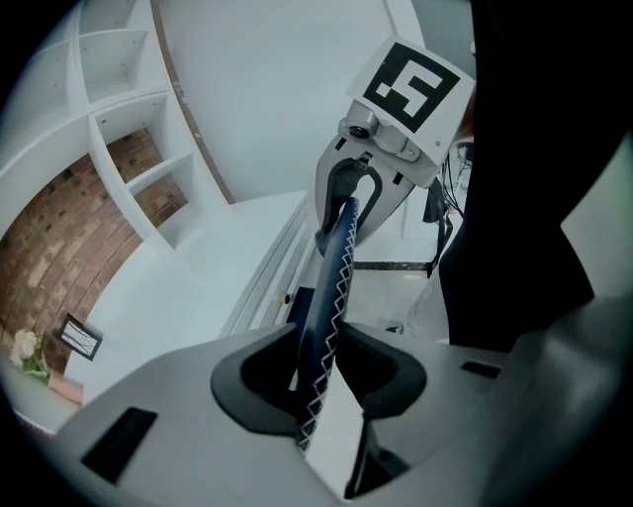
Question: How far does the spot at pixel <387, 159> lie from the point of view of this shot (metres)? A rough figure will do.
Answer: 0.11 metres

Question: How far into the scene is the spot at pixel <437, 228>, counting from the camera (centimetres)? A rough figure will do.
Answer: 71 centimetres

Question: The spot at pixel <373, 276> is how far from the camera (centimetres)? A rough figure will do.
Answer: 103 centimetres

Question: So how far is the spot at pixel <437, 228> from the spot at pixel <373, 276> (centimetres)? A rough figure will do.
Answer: 53 centimetres

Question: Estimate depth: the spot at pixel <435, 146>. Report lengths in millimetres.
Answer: 67 millimetres

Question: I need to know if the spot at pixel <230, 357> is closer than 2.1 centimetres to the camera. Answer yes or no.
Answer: no

